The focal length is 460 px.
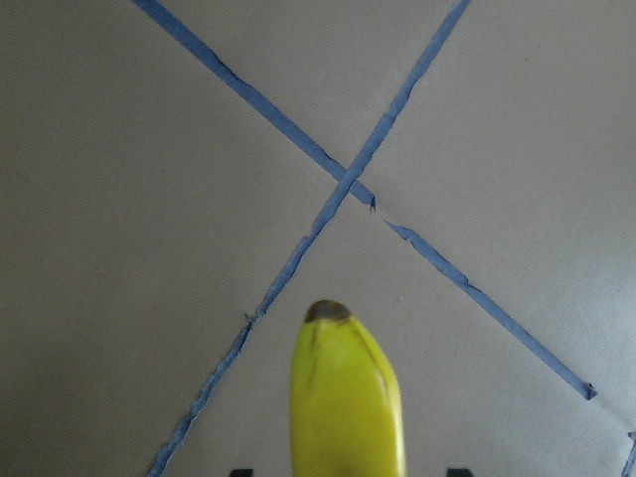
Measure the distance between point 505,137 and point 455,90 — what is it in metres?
0.058

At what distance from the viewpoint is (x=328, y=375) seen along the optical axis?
161mm

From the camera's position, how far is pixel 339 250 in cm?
30.2

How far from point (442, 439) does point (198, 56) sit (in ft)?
1.005

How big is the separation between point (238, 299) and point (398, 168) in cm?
14.2

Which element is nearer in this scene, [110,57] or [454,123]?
[110,57]

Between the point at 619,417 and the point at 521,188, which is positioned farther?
the point at 619,417

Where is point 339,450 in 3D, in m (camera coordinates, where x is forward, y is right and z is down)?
(0.150, 0.007, 0.068)

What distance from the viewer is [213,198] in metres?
0.267

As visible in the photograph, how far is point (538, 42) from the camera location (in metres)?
0.380

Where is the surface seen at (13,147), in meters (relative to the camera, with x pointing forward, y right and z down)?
(0.226, -0.150, -0.046)

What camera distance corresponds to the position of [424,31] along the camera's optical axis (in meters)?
0.331

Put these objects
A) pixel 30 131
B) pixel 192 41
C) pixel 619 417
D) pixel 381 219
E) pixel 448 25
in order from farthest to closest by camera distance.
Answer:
pixel 619 417, pixel 448 25, pixel 381 219, pixel 192 41, pixel 30 131

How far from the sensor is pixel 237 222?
273mm

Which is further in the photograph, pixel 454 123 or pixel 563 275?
pixel 563 275

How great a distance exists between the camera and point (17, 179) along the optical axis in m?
0.226

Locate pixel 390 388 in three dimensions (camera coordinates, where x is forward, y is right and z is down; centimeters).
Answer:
(16.5, 2.6, 5.2)

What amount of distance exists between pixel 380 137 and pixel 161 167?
145mm

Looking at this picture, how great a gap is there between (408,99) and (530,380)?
24.4 cm

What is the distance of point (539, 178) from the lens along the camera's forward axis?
38.0 centimetres

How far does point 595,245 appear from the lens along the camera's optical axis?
411 mm

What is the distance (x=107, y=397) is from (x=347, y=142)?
206 millimetres

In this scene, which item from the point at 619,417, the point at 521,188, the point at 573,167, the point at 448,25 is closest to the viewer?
the point at 448,25
